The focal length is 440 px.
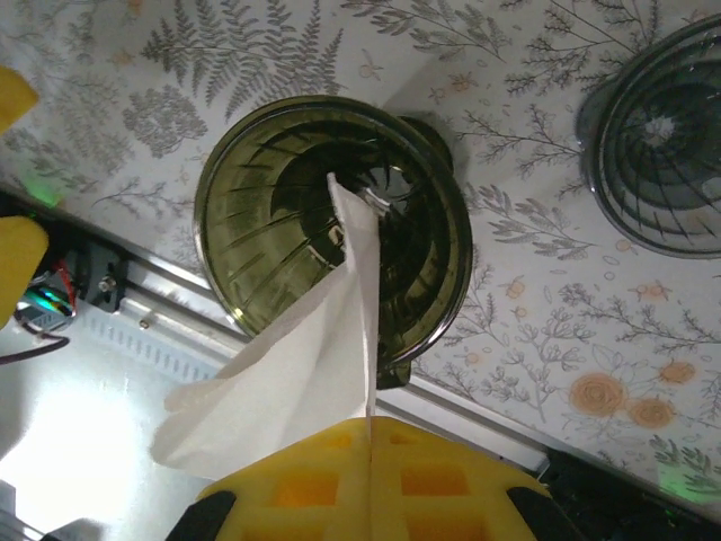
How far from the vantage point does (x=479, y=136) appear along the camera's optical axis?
291 millimetres

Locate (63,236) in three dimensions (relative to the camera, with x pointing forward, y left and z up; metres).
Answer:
(0.403, 0.278, 0.032)

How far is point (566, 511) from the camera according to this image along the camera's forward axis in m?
0.35

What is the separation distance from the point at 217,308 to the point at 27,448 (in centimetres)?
39.1

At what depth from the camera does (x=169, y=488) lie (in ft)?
1.67

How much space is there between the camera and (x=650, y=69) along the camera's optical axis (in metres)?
0.19

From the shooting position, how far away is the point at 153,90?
1.111 feet

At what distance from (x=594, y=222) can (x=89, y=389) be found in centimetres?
52.7

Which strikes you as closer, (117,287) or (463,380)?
(463,380)

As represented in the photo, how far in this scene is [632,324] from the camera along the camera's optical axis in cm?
31.0

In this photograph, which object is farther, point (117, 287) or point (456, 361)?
point (117, 287)

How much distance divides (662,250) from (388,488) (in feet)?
0.69

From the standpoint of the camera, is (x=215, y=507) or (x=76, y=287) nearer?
(x=215, y=507)

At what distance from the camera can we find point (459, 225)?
142 mm

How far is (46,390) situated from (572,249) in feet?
1.89

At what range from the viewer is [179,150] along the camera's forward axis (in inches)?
13.84

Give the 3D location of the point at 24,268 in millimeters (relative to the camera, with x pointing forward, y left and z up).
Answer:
(163, 127, 1)

